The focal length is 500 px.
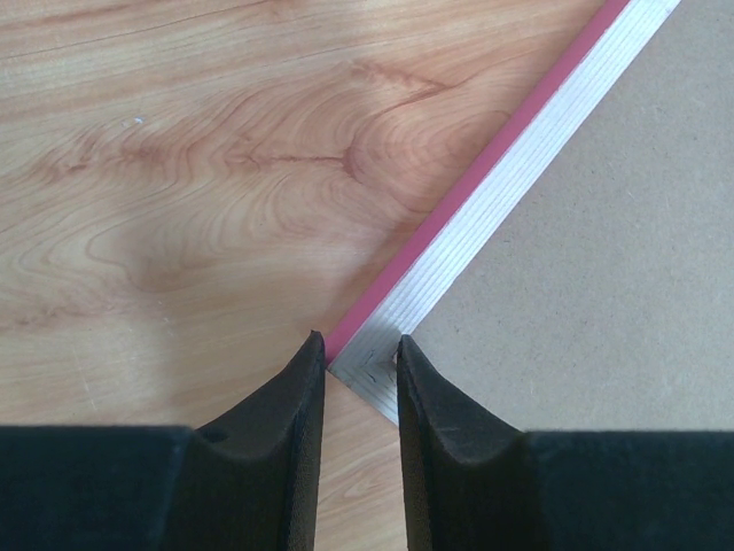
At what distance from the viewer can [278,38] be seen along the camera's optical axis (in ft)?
0.49

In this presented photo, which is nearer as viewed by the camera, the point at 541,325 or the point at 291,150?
the point at 291,150

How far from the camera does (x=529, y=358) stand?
0.18 meters

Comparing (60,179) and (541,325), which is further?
(541,325)

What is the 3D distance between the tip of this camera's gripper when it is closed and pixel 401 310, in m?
0.02

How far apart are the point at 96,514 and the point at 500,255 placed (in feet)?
0.50

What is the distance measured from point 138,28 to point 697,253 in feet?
0.68

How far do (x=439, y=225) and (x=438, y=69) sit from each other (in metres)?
0.05

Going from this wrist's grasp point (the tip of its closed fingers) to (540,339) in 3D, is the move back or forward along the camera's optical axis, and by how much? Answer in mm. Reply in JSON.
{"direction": "forward", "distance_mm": 27}

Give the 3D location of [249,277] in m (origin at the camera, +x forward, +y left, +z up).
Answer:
(0.153, 0.036, -0.001)

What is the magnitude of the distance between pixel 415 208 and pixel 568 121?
2.34 inches

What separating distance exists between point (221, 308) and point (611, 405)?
14.7 cm

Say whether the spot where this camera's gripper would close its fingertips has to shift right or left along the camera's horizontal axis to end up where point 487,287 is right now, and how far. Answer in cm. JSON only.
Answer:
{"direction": "right", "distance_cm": 4.2}

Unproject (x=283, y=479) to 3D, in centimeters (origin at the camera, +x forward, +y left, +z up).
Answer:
(7.0, 1.2, -2.9)

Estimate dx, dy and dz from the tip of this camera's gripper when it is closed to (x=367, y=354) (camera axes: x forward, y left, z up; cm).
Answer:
(0.7, -0.1, -0.5)

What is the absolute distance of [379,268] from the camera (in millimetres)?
165

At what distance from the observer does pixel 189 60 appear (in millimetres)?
143

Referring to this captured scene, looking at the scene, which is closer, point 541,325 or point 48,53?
point 48,53

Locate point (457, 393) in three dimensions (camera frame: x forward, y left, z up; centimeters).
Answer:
(9.9, -1.8, -2.4)

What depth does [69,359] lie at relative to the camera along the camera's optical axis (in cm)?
14.1

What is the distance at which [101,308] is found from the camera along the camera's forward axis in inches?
5.59

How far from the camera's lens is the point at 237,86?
0.15 metres

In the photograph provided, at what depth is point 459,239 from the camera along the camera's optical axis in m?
0.16

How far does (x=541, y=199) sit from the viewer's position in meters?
0.17

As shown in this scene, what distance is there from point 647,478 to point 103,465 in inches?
1.44
